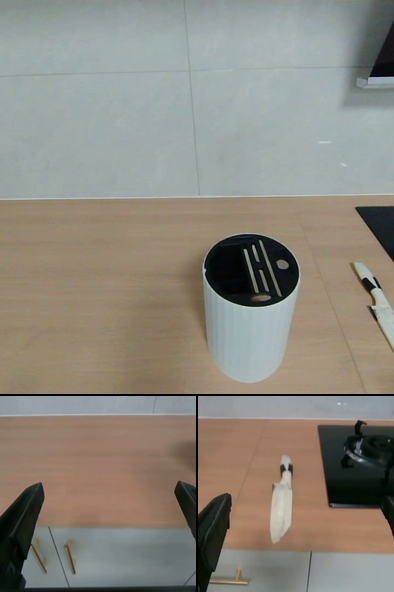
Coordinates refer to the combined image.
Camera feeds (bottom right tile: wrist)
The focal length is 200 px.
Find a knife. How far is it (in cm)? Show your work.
Position in the image: (281, 500)
Edge pixels: (271, 498), (292, 500)
Size in pixels = sqrt((292 - 271)^2 + (500 - 498)^2) = 21 px
Physical size ≈ 3.9 cm
Distance = focal length * physical size / size in pixels = 200 * 3.9 / 21 = 37.1 cm
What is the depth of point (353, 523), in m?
0.36
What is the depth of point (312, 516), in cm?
36.7
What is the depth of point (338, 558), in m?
0.38
